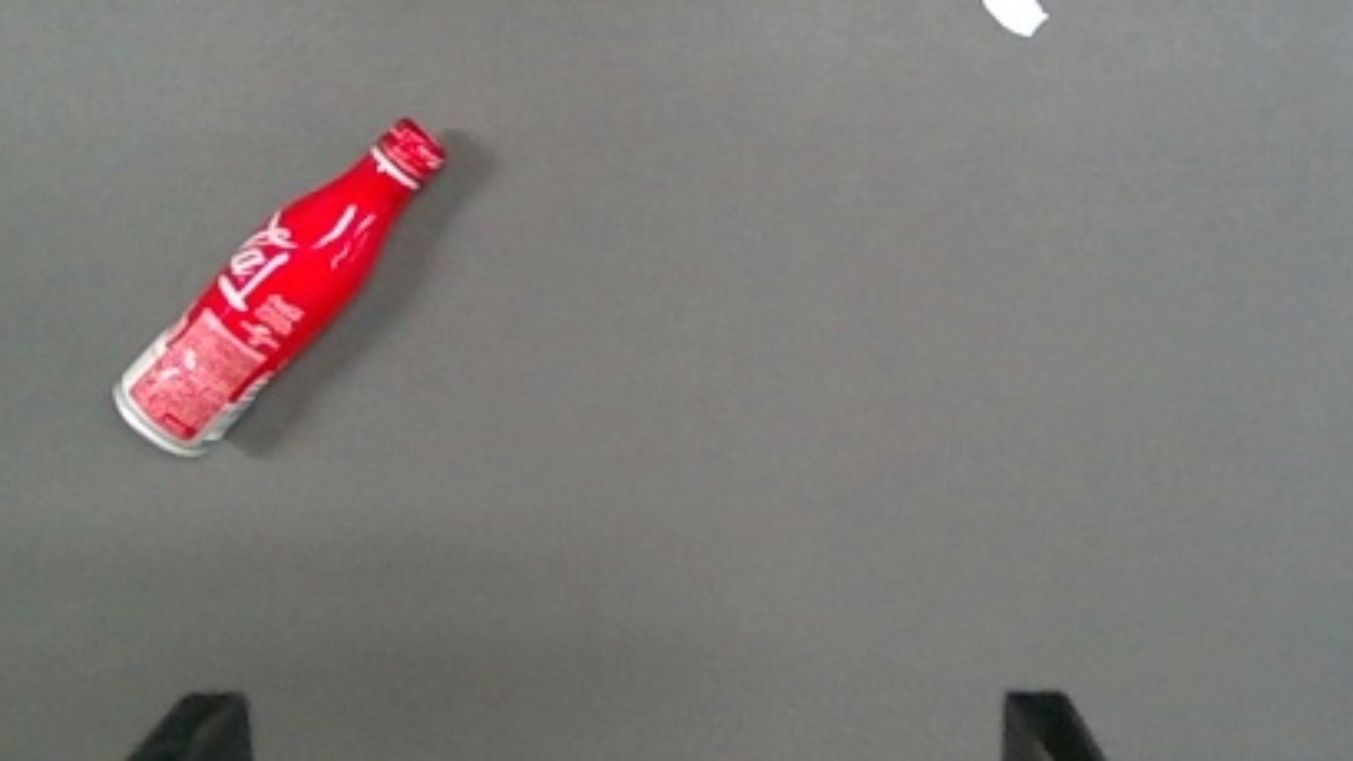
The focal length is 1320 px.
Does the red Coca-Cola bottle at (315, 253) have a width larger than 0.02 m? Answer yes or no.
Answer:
Yes.
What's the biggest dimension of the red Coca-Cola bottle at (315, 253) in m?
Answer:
0.178 m.
